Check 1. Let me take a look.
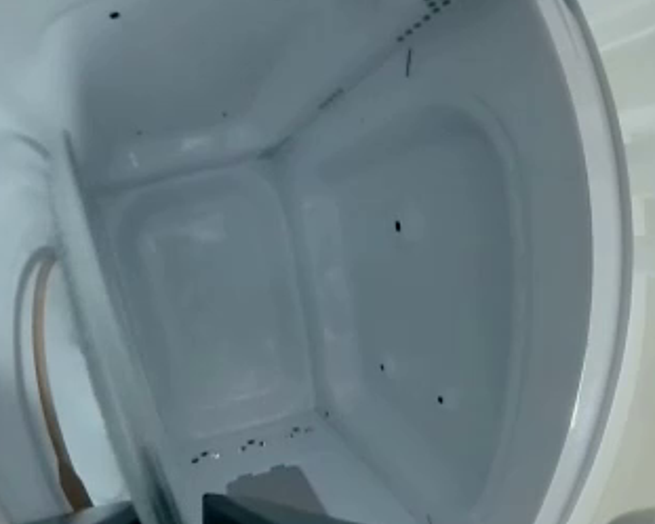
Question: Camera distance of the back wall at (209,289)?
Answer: 10.9 inches

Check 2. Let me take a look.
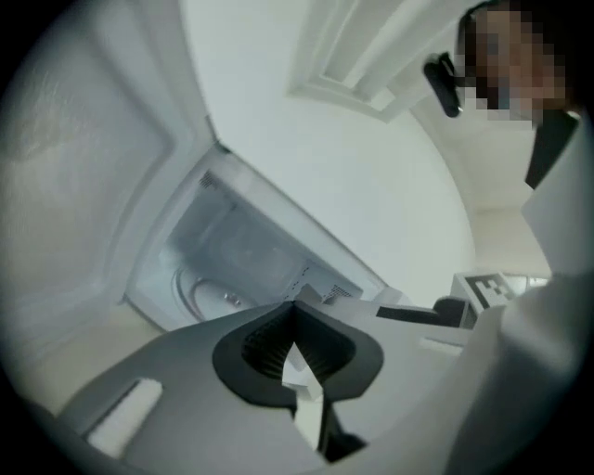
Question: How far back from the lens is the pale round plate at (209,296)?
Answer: 9.8 inches

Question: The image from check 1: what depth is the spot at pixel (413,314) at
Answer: 8.2 inches

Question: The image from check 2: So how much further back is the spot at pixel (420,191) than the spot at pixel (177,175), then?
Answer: 24.8 inches

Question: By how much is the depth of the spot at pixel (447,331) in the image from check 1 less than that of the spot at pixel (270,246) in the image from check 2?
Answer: 8.5 inches

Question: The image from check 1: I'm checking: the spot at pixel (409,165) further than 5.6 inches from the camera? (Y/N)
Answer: Y

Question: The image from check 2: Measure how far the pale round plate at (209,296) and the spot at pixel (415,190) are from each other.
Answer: 45.4 inches

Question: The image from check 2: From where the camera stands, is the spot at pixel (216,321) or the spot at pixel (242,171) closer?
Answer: the spot at pixel (216,321)

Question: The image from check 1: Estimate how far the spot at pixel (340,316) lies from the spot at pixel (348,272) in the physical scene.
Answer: 1.6 inches

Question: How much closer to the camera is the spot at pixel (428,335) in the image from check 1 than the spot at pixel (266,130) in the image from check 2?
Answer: 12.1 inches

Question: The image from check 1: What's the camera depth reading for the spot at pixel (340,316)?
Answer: 10.9 inches

